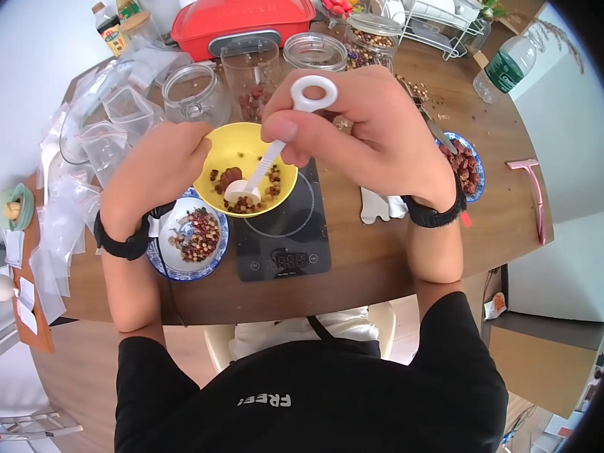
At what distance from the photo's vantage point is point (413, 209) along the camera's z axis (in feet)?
0.630

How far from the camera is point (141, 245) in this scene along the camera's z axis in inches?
7.63

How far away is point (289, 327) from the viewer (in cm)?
46.4

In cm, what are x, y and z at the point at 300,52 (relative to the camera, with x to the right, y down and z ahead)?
(0.7, -31.9, 33.7)

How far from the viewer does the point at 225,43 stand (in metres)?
0.350

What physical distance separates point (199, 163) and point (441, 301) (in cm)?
34.6

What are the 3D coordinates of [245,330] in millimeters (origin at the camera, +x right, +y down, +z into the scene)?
(-123, 234, 475)

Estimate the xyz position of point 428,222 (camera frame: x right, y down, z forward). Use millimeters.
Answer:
(115, -4, 187)

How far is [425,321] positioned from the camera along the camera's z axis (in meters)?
0.280

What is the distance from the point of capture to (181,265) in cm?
33.1

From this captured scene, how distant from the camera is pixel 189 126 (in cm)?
18.4

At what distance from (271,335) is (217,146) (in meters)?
0.377

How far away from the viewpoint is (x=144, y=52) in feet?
1.064

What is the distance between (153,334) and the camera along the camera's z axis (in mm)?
261
